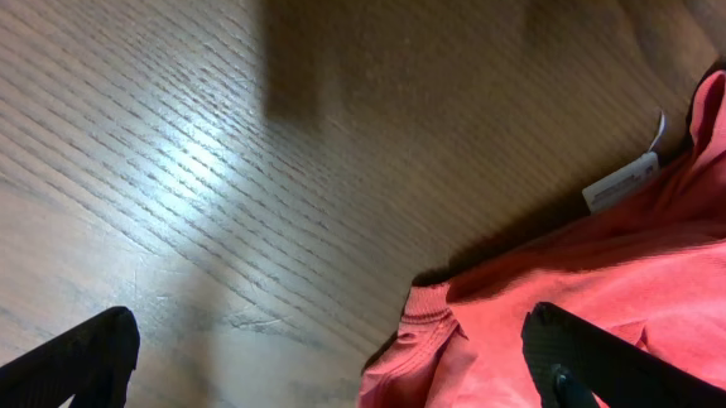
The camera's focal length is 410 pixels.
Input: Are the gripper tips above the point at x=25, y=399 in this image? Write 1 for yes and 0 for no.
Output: 1
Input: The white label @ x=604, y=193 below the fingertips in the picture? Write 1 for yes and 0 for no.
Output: 0
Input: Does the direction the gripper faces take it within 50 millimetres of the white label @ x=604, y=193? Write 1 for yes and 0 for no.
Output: 0
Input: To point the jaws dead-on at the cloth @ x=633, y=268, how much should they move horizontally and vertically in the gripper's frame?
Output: Right 115 millimetres and down 25 millimetres
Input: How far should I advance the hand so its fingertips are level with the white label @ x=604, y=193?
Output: Approximately 83 millimetres
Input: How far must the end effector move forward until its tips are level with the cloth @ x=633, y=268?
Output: Approximately 54 millimetres
